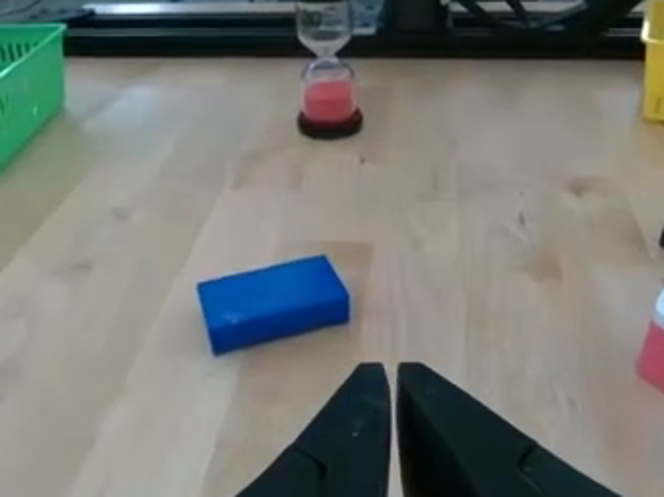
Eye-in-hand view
length of the blue block near 272,302 = 2.4 inches
depth at the blue block near 272,302 = 11.0 inches
